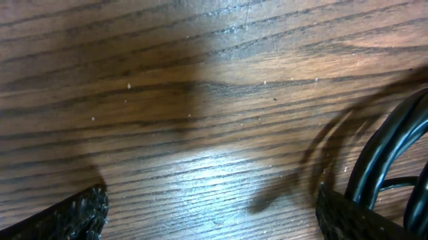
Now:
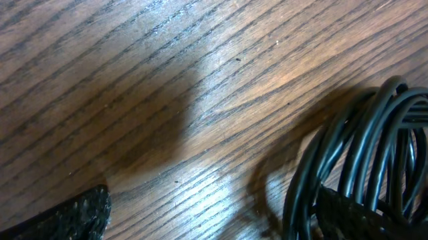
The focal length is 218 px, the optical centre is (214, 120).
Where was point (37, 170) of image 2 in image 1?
[160, 17]
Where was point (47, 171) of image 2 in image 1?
[168, 22]
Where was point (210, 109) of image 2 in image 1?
[343, 36]
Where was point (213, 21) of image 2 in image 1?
out of view
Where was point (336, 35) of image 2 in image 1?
out of view
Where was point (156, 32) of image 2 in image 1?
out of view
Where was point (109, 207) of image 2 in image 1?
on the gripper
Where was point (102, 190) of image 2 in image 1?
on the gripper
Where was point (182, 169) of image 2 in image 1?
[286, 89]
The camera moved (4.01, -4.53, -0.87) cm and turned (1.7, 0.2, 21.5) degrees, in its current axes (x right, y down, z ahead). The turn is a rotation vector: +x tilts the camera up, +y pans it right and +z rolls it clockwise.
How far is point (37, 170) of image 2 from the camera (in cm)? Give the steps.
Same point in image 1: (160, 17)
Lens distortion: small
Corrected for the turn = (160, 17) rotated by (-1.7, -0.2, -21.5) degrees = (127, 51)
Shift in y = 51 - 170 = -119 px
Pixels from centre = 51 - 120 = -69 px
Depth = (focal length * move down - pixels from centre * move ahead) / shift = (218 * (-4.53) - (-69) * (-0.87)) / (-119) = (-987.54 - 60.03) / (-119) = -1047.57 / (-119) = 8.8 cm
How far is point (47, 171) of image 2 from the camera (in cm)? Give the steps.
Same point in image 1: (168, 22)
Lens distortion: small
Corrected for the turn = (168, 22) rotated by (-1.7, -0.2, -21.5) degrees = (137, 53)
Shift in y = 53 - 171 = -118 px
Pixels from centre = 53 - 120 = -67 px
Depth = (focal length * move down - pixels from centre * move ahead) / shift = (218 * (-4.53) - (-67) * (-0.87)) / (-118) = (-987.54 - 58.29) / (-118) = -1045.83 / (-118) = 8.9 cm
